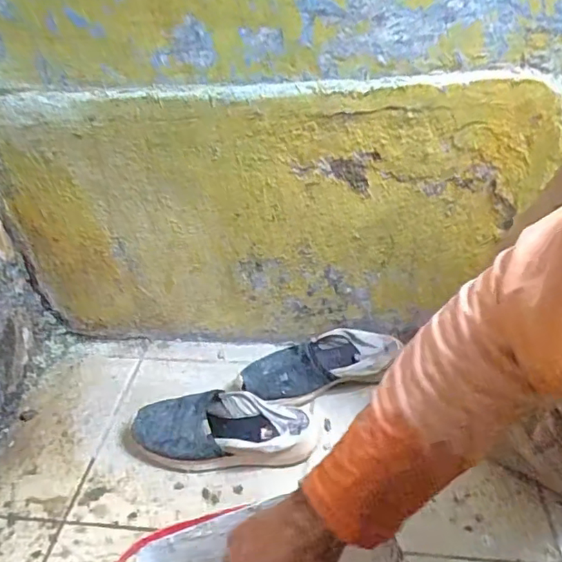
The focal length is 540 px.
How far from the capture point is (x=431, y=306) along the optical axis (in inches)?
32.62

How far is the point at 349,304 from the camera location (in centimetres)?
86.1

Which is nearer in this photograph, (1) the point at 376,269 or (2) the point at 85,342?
(1) the point at 376,269

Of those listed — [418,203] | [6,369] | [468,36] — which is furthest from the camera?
[6,369]

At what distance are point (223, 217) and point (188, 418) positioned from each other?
294 mm

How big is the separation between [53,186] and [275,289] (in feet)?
1.21

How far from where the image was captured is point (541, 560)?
0.61m

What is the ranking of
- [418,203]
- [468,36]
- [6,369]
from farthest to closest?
[6,369]
[418,203]
[468,36]

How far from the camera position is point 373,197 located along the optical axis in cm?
75.1

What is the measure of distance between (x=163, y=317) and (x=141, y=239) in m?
0.16

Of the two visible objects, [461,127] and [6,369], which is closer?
[461,127]

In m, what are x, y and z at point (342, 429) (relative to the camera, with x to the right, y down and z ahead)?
(0.090, 0.215, 0.778)

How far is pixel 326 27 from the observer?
25.49 inches

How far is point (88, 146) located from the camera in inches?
29.60

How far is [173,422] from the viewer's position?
73.3 centimetres

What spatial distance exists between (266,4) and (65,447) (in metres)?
0.66

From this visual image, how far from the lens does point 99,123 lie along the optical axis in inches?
28.66

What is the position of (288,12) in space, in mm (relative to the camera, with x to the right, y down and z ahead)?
(10, -323, 645)

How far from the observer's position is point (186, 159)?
29.37 inches

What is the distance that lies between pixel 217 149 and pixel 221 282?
22.3 cm

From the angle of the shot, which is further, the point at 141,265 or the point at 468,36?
the point at 141,265

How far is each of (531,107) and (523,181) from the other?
0.10 m

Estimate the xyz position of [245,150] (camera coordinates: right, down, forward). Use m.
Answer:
(-0.048, -0.178, 0.728)
